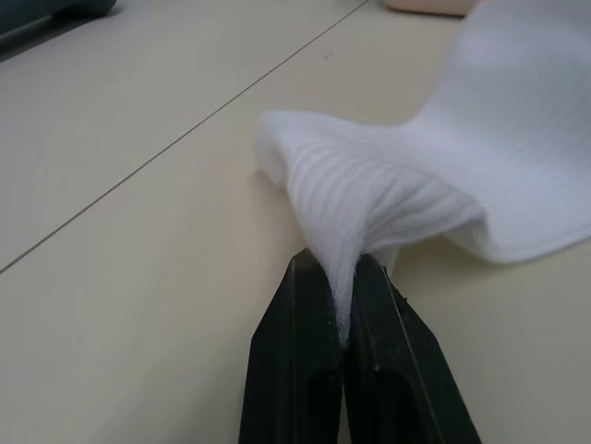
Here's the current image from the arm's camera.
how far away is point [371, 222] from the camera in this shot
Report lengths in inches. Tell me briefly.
Close to 3.0 in.
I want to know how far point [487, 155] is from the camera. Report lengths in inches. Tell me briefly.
It's about 5.3 in away.
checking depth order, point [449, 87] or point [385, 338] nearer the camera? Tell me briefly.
Point [385, 338], I think.
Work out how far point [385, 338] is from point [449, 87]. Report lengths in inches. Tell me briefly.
I'd say 5.2 in.
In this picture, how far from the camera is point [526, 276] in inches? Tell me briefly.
It's 4.2 in away.
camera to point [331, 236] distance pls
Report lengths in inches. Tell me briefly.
Around 2.8 in.
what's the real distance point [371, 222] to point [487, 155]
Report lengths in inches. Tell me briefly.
I'd say 3.3 in.
